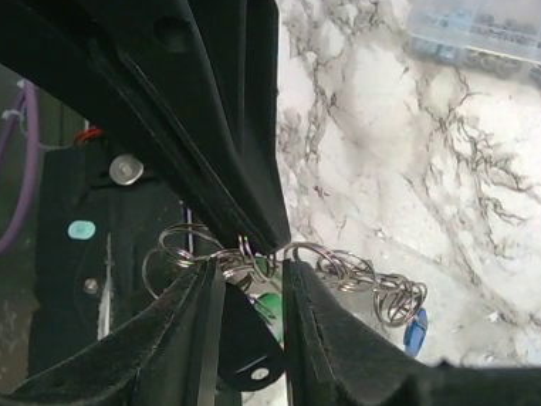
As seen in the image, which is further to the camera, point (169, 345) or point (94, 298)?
point (94, 298)

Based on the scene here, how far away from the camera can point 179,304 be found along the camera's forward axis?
111 millimetres

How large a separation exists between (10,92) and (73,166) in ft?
0.397

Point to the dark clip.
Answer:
(246, 355)

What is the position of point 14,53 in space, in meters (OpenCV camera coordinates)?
(-0.055, -0.032, 0.119)

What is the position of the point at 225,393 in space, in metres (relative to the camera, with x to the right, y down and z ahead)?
(-0.031, 0.129, 0.377)

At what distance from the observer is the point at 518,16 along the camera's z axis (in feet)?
1.481

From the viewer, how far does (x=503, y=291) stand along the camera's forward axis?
379mm

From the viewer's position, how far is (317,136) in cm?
45.9

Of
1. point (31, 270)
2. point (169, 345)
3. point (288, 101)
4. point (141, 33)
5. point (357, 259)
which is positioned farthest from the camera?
point (288, 101)

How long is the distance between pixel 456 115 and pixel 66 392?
430 millimetres

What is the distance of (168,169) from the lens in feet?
0.489

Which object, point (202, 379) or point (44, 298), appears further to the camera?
point (44, 298)

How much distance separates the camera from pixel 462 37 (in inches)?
17.44

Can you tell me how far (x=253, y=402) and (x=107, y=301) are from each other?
0.441ft

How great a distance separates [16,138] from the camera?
1.656ft

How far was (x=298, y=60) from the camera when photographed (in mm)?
499

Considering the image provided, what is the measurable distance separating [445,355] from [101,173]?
0.304 metres
